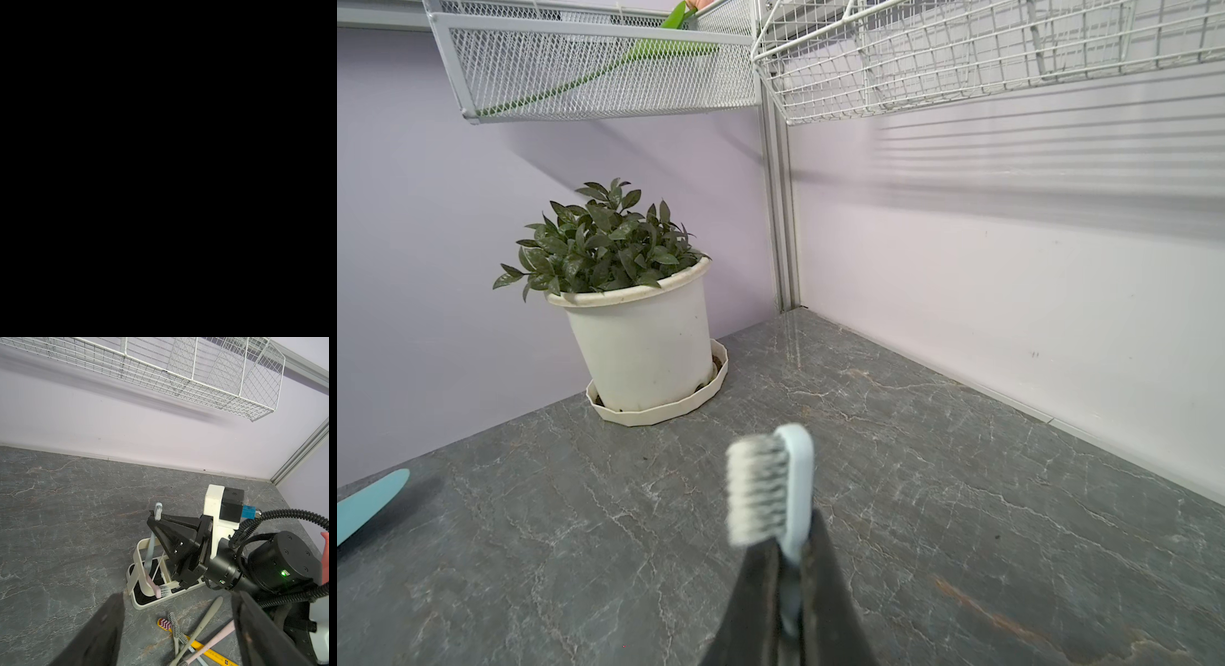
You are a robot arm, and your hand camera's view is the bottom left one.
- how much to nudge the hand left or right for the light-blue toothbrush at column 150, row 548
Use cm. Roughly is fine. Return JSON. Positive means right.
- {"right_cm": -4}
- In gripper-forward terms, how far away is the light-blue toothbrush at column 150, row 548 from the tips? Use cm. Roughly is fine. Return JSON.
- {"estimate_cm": 17}
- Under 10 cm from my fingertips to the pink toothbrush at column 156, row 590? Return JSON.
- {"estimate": false}
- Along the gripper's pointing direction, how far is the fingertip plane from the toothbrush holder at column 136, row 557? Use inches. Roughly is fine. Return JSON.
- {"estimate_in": 7}
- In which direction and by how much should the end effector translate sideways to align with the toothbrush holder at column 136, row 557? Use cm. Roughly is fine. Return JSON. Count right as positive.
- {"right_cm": -6}
